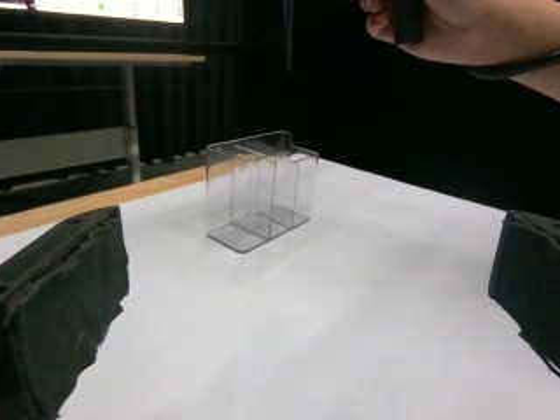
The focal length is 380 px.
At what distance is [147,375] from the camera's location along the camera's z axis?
24.6 centimetres

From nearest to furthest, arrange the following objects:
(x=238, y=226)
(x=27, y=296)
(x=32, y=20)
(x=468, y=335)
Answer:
(x=27, y=296), (x=468, y=335), (x=238, y=226), (x=32, y=20)

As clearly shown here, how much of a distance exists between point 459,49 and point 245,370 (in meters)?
0.311

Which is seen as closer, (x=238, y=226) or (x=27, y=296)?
(x=27, y=296)

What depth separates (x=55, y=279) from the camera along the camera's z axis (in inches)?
2.50

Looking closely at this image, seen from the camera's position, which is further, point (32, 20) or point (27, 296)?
point (32, 20)

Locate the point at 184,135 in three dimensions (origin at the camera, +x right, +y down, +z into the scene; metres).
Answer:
(-0.676, -0.526, 2.678)

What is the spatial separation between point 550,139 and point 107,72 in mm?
1945

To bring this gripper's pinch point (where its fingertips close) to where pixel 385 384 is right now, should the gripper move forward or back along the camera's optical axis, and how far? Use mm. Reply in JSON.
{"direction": "forward", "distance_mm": 143}

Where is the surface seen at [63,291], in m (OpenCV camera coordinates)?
(-0.038, 0.014, 0.066)

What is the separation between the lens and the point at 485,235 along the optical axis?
0.487 metres

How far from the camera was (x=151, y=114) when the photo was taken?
8.032ft

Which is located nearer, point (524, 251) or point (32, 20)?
point (524, 251)

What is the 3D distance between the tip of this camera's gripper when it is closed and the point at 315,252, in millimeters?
301

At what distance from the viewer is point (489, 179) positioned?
105.4cm

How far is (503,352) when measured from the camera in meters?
0.294

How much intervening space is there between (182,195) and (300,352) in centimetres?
31.5

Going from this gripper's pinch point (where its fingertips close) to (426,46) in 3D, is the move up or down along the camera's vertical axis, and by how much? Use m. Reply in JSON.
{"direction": "up", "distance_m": 0.154}

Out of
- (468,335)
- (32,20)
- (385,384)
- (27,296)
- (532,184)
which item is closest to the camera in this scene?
(27,296)

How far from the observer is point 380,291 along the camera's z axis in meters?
0.355

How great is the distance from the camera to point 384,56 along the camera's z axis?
49.42 inches

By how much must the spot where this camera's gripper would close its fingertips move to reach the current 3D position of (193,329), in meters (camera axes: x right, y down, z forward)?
(-0.074, 0.084, 0.175)

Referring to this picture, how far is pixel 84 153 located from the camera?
1.748 metres

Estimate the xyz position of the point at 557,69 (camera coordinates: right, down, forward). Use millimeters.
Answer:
(223, -114, 308)

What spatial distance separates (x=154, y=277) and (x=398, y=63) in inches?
44.82

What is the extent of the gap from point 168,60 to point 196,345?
50.71 inches

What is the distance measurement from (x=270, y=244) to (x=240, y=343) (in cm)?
15.4
